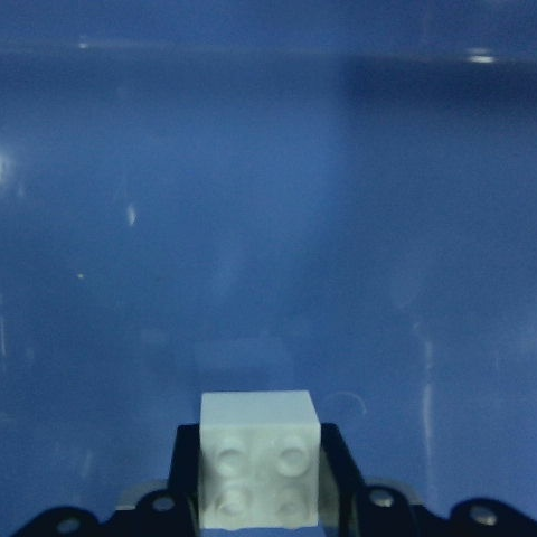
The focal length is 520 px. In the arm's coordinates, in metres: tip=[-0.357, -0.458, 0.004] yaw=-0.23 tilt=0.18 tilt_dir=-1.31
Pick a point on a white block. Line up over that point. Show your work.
White block: at (258, 435)
Spot straight below the gripper: (255, 456)
Gap right in the image ≈ -0.002 m
Gap up in the image ≈ 0.019 m
Image right, in the arm's axes = (cos(yaw), sin(yaw)) = (cos(-0.23), sin(-0.23)) = (0.974, -0.228)
Image up, in the arm's axes = (-sin(yaw), cos(yaw)) = (0.228, 0.974)
Move = gap right · image right + gap up · image up = -0.002 · (0.974, -0.228) + 0.019 · (0.228, 0.974) = (0.002, 0.019) m
Goal = tip + move = (-0.357, -0.458) + (0.002, 0.019) = (-0.355, -0.439) m
Length of the move = √(0.002² + 0.019²) = 0.019 m
Lined up to begin with (within 0.02 m)? 0.019 < 0.02, so yes
